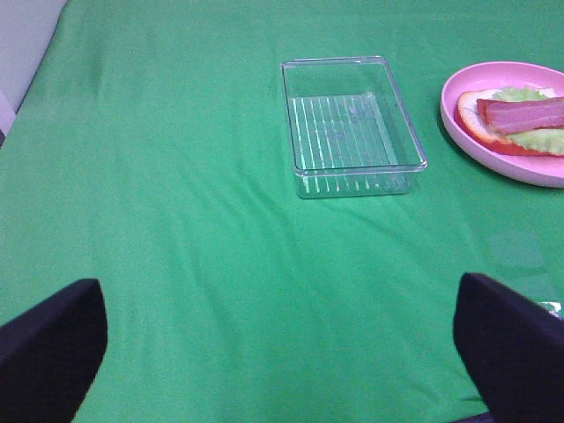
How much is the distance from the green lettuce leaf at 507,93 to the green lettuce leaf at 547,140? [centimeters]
9 centimeters
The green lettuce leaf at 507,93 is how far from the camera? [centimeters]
55 centimeters
